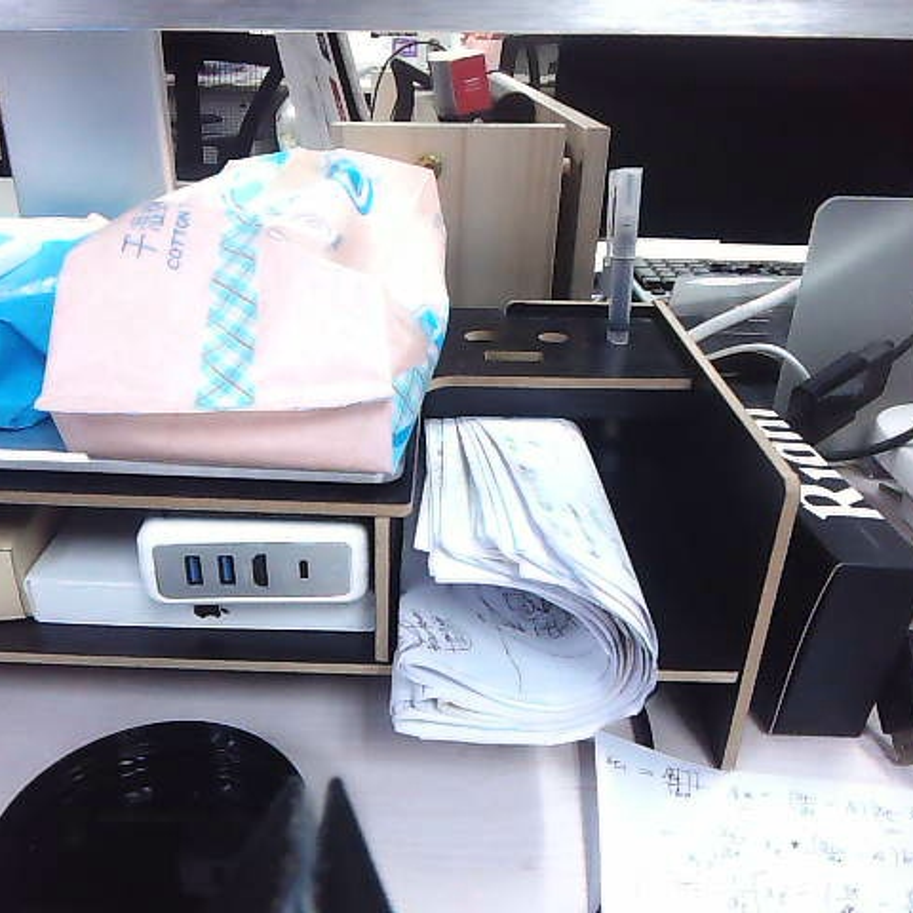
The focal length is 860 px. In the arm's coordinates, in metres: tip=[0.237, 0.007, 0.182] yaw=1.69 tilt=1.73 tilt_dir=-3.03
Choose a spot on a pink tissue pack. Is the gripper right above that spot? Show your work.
Pink tissue pack: at (253, 322)
Where the gripper would land: below the picture
Gap right in the picture ≈ -0.039 m
Gap up in the picture ≈ 0.185 m
Picture right, in the arm's axes = (cos(yaw), sin(yaw)) = (cos(1.69), sin(1.69)) = (-0.119, 0.993)
Picture up, in the arm's axes = (-sin(yaw), cos(yaw)) = (-0.993, -0.119)
Move = gap right × picture right + gap up × picture up = -0.039 × (-0.119, 0.993) + 0.185 × (-0.993, -0.119) = (-0.179, -0.061) m
Target = tip + move = (0.237, 0.007) + (-0.179, -0.061) = (0.058, -0.054) m
Length of the move = √((-0.179)² + (-0.061)²) = 0.189 m
Lined up (within 0.02 m)? 0.189 ≥ 0.02, so no
